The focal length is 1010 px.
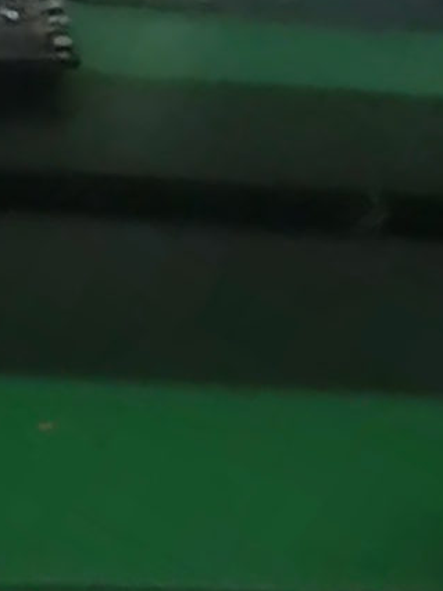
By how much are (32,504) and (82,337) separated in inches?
9.06

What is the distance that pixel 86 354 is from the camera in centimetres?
70.7

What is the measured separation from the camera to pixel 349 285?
0.719 metres

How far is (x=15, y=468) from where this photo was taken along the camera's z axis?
49.9 centimetres

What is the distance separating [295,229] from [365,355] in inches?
4.13

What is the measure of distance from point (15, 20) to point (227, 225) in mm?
270

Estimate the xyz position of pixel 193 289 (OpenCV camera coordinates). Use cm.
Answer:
(-2.0, -0.4, 70.9)

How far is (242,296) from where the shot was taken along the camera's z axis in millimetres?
716

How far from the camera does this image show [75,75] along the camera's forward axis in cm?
79.5

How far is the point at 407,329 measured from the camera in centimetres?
73.1

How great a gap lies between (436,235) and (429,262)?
0.020 metres

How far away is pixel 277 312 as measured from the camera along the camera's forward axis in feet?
2.367

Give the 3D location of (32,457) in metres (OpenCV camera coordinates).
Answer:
(-0.096, 0.082, 0.504)

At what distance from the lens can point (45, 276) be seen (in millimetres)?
698

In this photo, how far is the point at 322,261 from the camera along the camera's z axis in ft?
2.344

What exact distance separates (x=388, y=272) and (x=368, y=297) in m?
0.022

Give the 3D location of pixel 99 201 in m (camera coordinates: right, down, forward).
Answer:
(-0.085, -0.065, 0.696)

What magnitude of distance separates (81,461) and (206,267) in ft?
0.762
